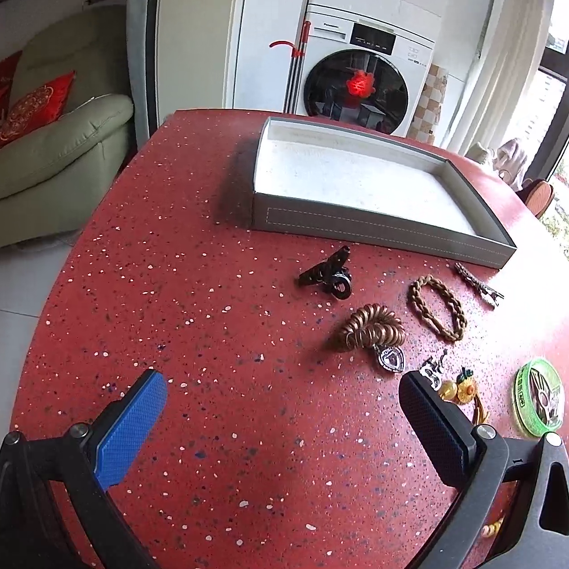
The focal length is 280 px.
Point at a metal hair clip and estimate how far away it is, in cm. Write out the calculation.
Position in the image: (329, 273)
Opposite edges: (302, 272), (349, 272)
Size in the image = 349 - 302 = 47 px
True size ≈ 3.3 cm
Distance from the camera = focal length × true size / size in the image = 280 × 3.3 / 47 = 19.7 cm
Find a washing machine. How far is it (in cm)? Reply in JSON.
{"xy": [364, 69], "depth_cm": 88.7}
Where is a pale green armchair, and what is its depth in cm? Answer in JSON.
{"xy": [92, 139], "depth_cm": 56.9}
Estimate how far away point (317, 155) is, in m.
0.331
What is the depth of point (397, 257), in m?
0.232
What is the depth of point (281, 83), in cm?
99.0
